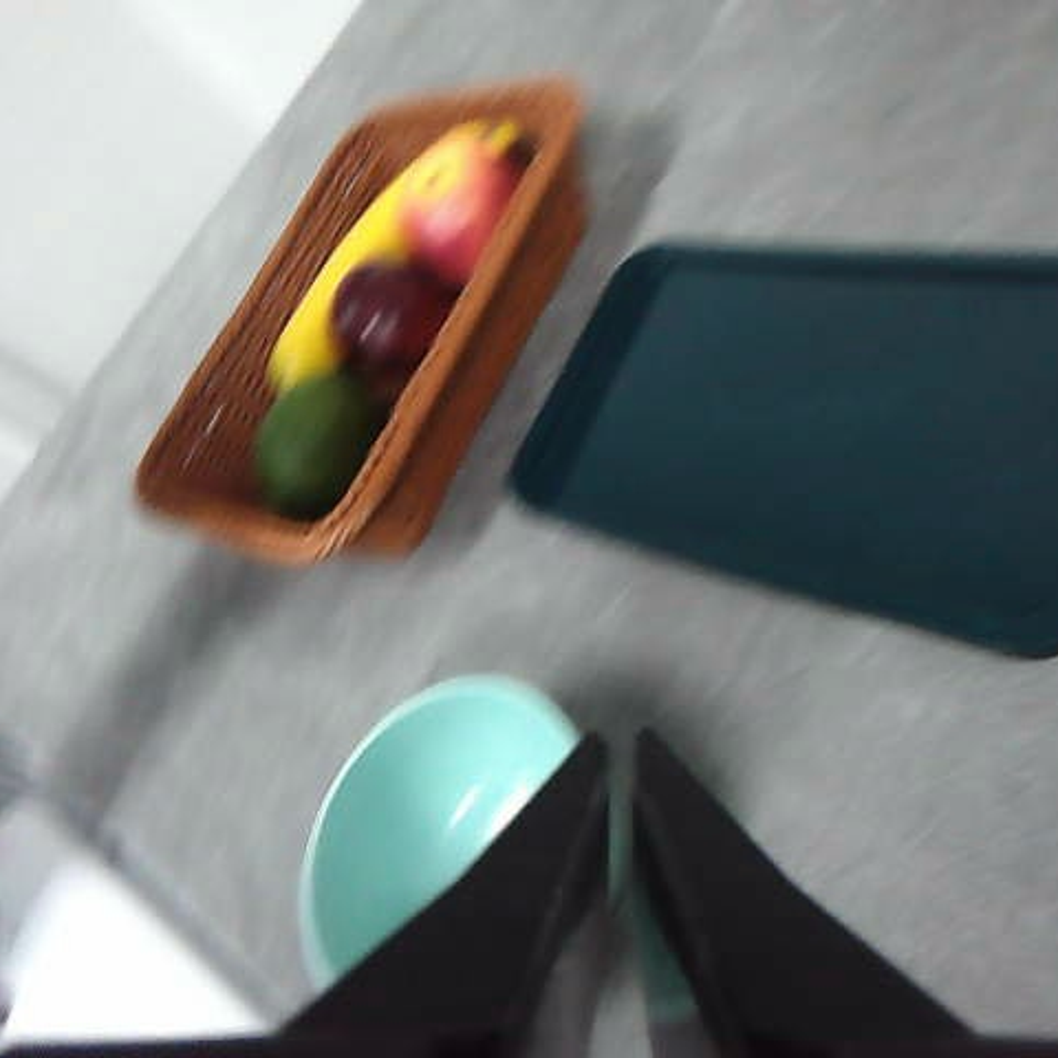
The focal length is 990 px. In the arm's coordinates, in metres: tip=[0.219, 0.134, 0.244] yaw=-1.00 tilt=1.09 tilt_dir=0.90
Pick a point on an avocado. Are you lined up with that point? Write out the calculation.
Avocado: pixel (320, 428)
Going straight down, the gripper lands at: (1023, 1036)
Gap right in the image ≈ -0.251 m
Gap up in the image ≈ 0.270 m
Image right, in the arm's axes = (cos(yaw), sin(yaw)) = (cos(-1.00), sin(-1.00)) = (0.540, -0.841)
Image up, in the arm's axes = (-sin(yaw), cos(yaw)) = (0.841, 0.540)
Move = gap right × image right + gap up × image up = -0.251 × (0.540, -0.841) + 0.270 × (0.841, 0.540) = (0.092, 0.357) m
Target = tip + move = (0.219, 0.134) + (0.092, 0.357) = (0.311, 0.491) m
Distance to move = √(0.092² + 0.357²) = 0.369 m
Lined up (within 0.02 m)? 0.369 ≥ 0.02, so no
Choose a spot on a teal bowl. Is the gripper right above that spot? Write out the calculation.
Teal bowl: pixel (457, 759)
Going straight down, the gripper lands at: (1023, 1036)
Gap right in the image ≈ -0.183 m
Gap up in the image ≈ 0.105 m
Image right, in the arm's axes = (cos(yaw), sin(yaw)) = (cos(-1.00), sin(-1.00)) = (0.540, -0.841)
Image up, in the arm's axes = (-sin(yaw), cos(yaw)) = (0.841, 0.540)
Move = gap right × image right + gap up × image up = -0.183 × (0.540, -0.841) + 0.105 × (0.841, 0.540) = (-0.011, 0.211) m
Target = tip + move = (0.219, 0.134) + (-0.011, 0.211) = (0.208, 0.345) m
Distance to move = √((-0.011)² + 0.211²) = 0.211 m
Lined up (within 0.02 m)? 0.211 ≥ 0.02, so no
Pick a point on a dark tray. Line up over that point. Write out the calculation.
Dark tray: pixel (898, 435)
Going straight down, the gripper lands at: (1023, 1036)
Gap right in the image ≈ 0.003 m
Gap up in the image ≈ 0.208 m
Image right, in the arm's axes = (cos(yaw), sin(yaw)) = (cos(-1.00), sin(-1.00)) = (0.540, -0.841)
Image up, in the arm's axes = (-sin(yaw), cos(yaw)) = (0.841, 0.540)
Move = gap right × image right + gap up × image up = 0.003 × (0.540, -0.841) + 0.208 × (0.841, 0.540) = (0.177, 0.110) m
Target = tip + move = (0.219, 0.134) + (0.177, 0.110) = (0.396, 0.244) m
Distance to move = √(0.177² + 0.110²) = 0.208 m
Lined up before moving (within 0.02 m)? 0.208 ≥ 0.02, so no
